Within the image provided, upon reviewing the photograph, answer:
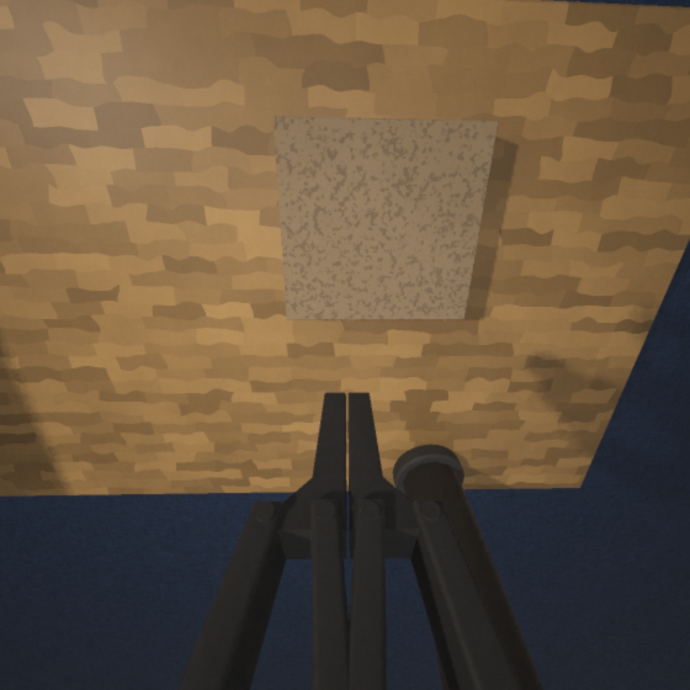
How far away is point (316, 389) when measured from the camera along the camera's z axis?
392 millimetres

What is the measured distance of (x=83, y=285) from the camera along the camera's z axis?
13.01 inches

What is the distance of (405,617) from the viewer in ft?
6.44

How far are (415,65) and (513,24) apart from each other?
0.08 meters

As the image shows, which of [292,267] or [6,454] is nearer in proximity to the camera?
[292,267]

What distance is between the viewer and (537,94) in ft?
0.91

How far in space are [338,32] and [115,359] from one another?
36.6cm

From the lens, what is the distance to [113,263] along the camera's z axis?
32.3 cm

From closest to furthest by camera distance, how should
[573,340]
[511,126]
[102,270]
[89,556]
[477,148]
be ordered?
[477,148] → [511,126] → [102,270] → [573,340] → [89,556]

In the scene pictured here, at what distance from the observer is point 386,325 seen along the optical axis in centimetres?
36.1

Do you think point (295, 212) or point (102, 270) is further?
point (102, 270)

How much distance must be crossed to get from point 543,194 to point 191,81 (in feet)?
1.03

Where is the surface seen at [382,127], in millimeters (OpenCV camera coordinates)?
(27, -158, 247)

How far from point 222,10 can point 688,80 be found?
0.37 metres

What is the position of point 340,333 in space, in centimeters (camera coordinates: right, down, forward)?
(-0.5, -1.3, 36.2)

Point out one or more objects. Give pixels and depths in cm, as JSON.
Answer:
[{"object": "box", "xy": [380, 215], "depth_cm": 27.3}]

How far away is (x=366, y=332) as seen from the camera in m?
0.36

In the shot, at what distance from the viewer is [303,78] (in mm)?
267
